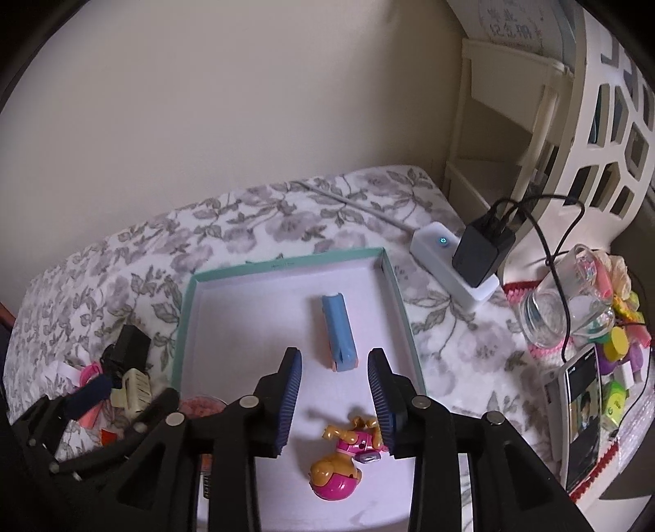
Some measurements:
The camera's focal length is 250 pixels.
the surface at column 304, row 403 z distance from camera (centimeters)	21.0
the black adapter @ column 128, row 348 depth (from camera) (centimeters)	21.2
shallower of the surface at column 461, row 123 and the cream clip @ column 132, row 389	cream clip @ column 132, row 389
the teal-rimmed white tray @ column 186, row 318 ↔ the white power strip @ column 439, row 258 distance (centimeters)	28.8
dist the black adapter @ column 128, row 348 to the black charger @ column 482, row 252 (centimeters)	38.2
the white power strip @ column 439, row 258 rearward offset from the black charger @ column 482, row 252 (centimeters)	6.4
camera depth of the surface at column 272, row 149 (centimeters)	38.5
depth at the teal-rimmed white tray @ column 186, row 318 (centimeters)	24.2
